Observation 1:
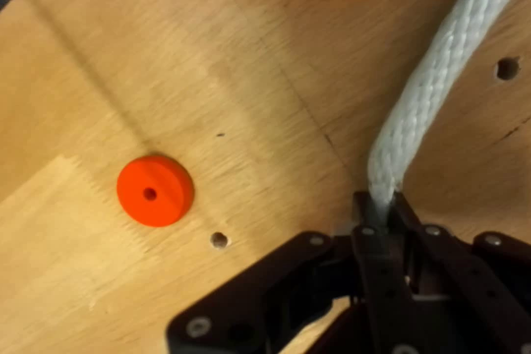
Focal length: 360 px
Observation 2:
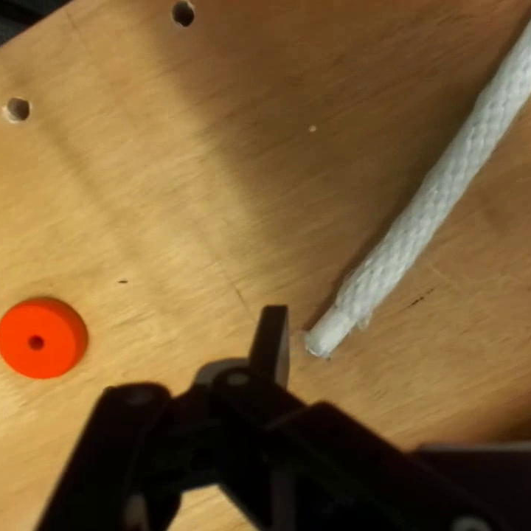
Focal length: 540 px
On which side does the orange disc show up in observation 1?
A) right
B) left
B
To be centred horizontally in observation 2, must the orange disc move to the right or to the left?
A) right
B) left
A
